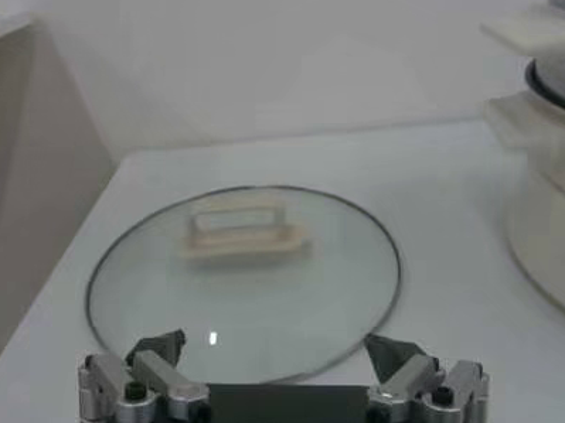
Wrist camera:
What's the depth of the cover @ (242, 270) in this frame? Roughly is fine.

The camera is 42 cm from the cover @ (242, 270).

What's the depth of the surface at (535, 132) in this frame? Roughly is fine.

The camera is 30 cm from the surface at (535, 132).

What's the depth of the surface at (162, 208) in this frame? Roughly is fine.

The camera is 52 cm from the surface at (162, 208).

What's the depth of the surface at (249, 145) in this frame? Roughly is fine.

The camera is 64 cm from the surface at (249, 145).

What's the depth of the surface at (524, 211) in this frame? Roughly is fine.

The camera is 37 cm from the surface at (524, 211).

